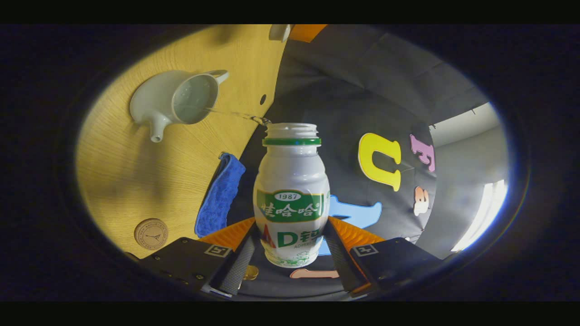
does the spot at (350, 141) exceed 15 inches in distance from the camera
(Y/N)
Y
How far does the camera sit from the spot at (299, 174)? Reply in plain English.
Looking through the camera, the spot at (299, 174) is about 3.8 inches away.
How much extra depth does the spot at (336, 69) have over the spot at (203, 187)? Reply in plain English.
The range offset of the spot at (336, 69) beyond the spot at (203, 187) is 12.4 inches.
